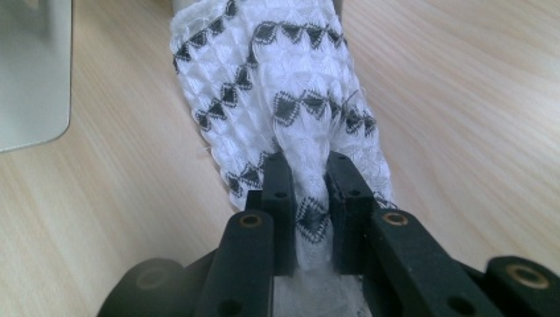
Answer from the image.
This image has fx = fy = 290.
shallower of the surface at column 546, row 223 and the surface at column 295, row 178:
The surface at column 295, row 178.
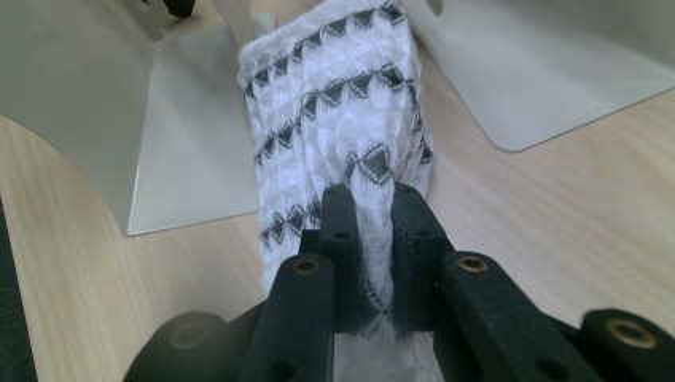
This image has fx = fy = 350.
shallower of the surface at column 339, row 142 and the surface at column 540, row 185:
The surface at column 339, row 142.
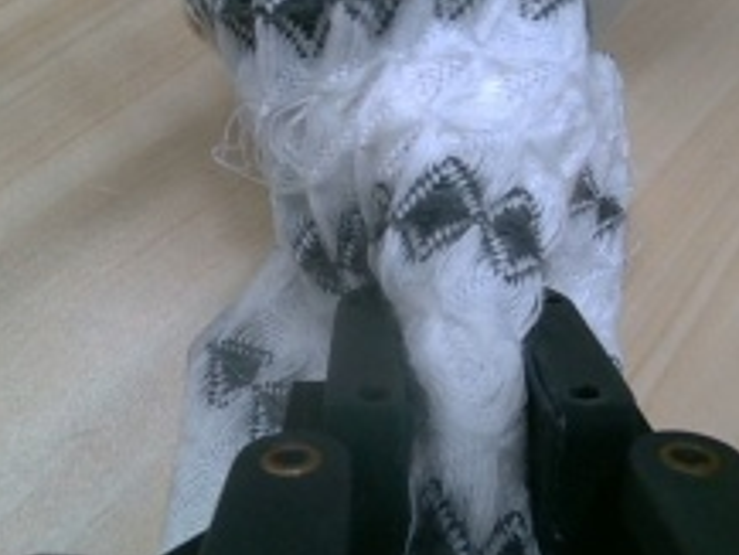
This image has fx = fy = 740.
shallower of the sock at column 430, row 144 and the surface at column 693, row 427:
The sock at column 430, row 144.
